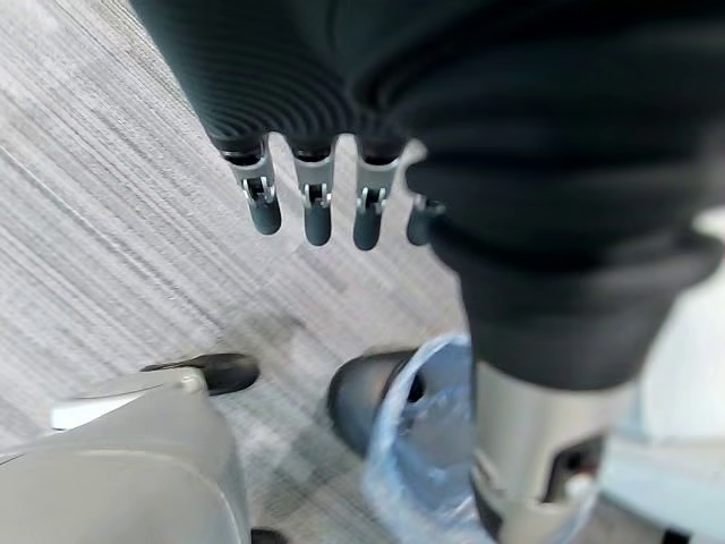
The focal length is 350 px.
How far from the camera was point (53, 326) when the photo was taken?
1.637ft

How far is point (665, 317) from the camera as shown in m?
0.07

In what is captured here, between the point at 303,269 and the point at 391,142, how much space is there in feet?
1.70

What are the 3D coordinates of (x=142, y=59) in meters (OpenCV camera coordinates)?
(-0.364, -0.372, 0.564)

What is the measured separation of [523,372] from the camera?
7.4 cm

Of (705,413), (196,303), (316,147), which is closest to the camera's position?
(316,147)

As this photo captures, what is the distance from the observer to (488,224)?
65 millimetres

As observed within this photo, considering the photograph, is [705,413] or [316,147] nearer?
[316,147]

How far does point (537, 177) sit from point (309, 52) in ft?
0.15

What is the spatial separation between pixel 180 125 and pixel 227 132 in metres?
0.58

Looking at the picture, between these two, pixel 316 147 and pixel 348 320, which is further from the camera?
pixel 348 320

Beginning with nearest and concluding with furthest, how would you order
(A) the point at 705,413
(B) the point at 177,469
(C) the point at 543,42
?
(C) the point at 543,42
(B) the point at 177,469
(A) the point at 705,413

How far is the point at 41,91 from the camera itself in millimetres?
516

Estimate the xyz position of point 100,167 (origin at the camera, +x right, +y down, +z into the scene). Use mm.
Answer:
(-405, -188, 532)

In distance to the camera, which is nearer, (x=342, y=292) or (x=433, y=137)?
(x=433, y=137)

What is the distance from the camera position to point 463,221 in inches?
2.75

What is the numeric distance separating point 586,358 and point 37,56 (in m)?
0.79

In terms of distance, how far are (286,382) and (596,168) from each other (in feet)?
1.91

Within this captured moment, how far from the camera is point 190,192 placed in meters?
0.57

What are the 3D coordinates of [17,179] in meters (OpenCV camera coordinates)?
(-0.502, -0.161, 0.499)

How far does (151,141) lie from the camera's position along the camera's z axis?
555 mm

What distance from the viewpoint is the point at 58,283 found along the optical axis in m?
0.51

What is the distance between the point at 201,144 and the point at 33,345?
14.91 inches
